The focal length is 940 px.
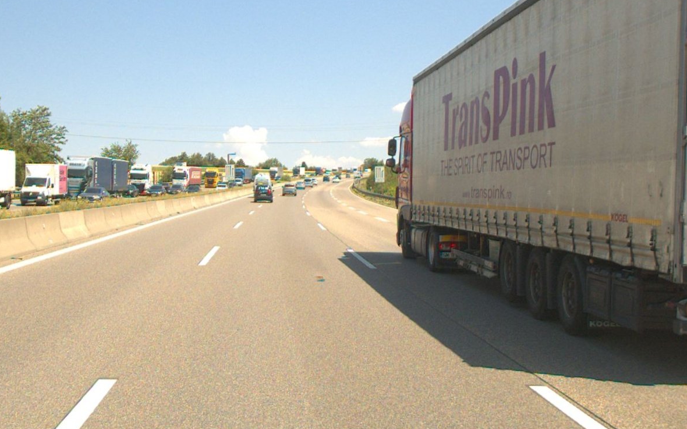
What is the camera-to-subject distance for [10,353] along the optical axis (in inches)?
339

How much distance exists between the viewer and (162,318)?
11.3m

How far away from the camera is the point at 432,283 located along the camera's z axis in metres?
16.3

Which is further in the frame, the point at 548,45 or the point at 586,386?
the point at 548,45

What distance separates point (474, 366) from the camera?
860cm

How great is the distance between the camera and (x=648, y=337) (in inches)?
369

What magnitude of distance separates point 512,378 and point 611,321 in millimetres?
2222

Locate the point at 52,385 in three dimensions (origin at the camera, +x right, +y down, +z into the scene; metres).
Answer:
(-2.28, 1.27, 7.24)

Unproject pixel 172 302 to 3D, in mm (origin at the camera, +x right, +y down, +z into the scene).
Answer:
(-2370, 1167, 12944)

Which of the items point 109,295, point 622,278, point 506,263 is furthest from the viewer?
point 506,263

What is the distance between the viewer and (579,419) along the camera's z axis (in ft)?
21.8

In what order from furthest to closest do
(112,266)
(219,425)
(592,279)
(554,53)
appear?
(112,266), (554,53), (592,279), (219,425)

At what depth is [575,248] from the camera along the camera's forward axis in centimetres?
1066

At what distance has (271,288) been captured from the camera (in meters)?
15.0

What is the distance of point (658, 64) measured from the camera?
866 cm

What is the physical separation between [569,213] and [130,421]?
20.5 ft

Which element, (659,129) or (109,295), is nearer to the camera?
(659,129)

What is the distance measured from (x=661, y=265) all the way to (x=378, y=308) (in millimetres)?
4812

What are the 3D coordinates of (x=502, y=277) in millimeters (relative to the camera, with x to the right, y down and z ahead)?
(2353, 887, 14214)

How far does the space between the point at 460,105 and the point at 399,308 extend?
203 inches

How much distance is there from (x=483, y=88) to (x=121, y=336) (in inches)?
304

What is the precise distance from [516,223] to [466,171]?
335cm

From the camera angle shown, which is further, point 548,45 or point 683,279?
point 548,45
